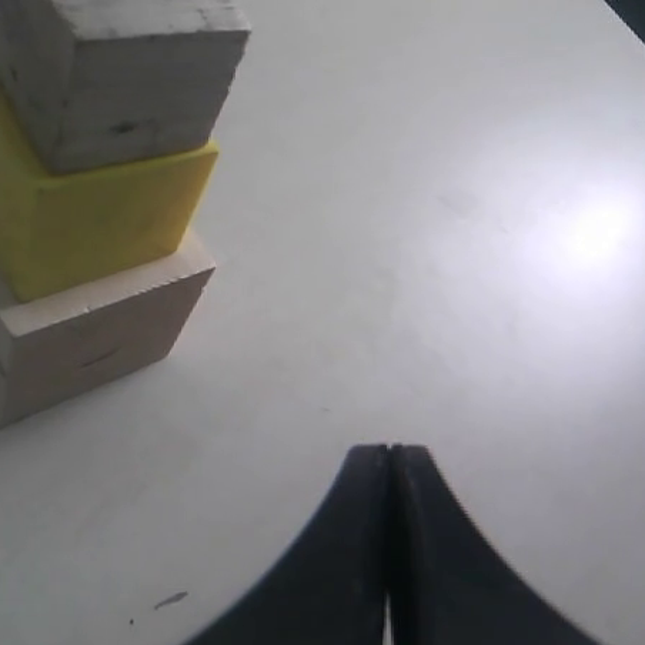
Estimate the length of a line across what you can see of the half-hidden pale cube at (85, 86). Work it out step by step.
Actual span ~ 6.2 cm
Edges: (2, 86), (230, 86)
Apparent span = 230 - 2 = 228 px
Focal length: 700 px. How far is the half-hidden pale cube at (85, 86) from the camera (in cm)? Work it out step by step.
Distance = focal length * actual span / apparent span = 700 * 6.2 / 228 = 19.0 cm
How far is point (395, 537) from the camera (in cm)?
9.8
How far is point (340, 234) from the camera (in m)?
0.44
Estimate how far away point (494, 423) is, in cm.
42.1
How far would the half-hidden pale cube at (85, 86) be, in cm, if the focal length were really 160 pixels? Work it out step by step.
Distance = focal length * actual span / apparent span = 160 * 6.2 / 228 = 4.4 cm
